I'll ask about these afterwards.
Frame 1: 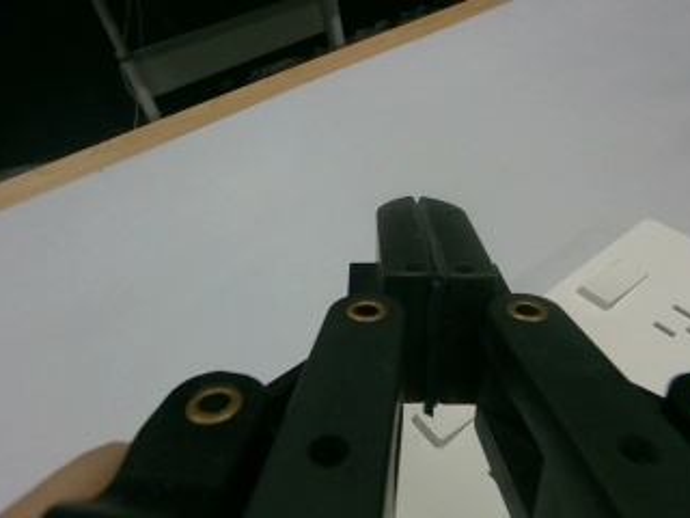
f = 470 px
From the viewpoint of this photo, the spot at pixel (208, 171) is 37.1 centimeters away.
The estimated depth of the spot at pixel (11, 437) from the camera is 22.3 centimeters.
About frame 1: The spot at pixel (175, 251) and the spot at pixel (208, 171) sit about 9.2 centimeters from each other.
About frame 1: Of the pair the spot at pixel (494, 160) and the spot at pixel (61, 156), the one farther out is the spot at pixel (61, 156).
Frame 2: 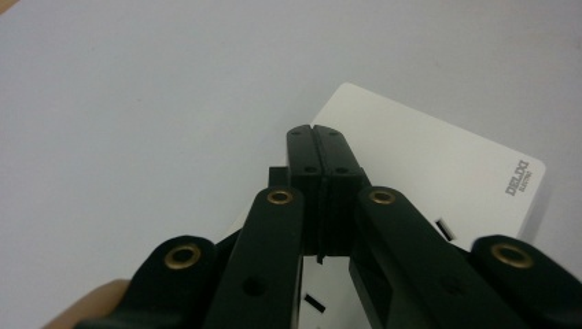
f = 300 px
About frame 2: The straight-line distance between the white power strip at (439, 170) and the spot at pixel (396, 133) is 2.3 centimeters.
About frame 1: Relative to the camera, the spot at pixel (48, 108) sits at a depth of 176.9 centimeters.
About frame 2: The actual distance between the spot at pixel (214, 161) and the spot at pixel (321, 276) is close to 9.6 centimeters.
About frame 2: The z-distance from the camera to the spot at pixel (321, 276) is 8.9 centimeters.
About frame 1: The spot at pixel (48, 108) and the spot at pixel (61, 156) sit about 18.7 centimeters from each other.
